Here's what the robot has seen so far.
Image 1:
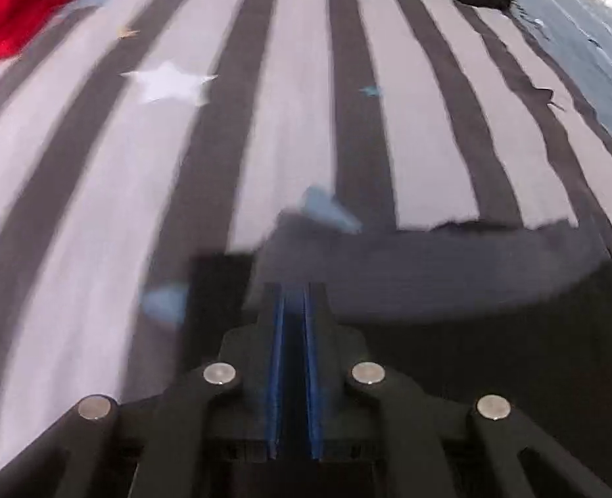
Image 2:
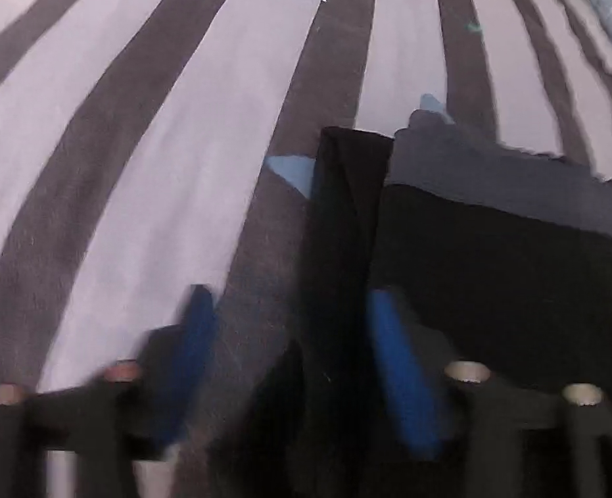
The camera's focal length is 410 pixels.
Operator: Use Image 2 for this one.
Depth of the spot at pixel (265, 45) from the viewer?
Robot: 22.8 centimetres.
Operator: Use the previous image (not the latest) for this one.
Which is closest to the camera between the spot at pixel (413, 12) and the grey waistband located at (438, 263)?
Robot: The grey waistband located at (438, 263).
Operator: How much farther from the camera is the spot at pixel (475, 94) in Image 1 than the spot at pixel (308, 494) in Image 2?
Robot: 22.6 centimetres.
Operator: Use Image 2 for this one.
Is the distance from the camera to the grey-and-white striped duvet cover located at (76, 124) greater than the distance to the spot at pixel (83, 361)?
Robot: Yes.
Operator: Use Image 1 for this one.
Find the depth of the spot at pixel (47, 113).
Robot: 25.5 centimetres.
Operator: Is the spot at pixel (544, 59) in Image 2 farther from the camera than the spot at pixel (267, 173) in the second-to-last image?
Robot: Yes.
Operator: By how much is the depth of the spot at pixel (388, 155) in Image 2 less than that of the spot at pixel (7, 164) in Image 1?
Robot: 4.5 centimetres.
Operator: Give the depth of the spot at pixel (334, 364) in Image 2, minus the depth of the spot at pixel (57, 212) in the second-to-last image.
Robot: -5.9 centimetres.
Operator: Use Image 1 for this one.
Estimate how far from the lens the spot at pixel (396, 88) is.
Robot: 33.7 centimetres.
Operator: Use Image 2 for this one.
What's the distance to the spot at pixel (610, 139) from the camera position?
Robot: 28.8 centimetres.
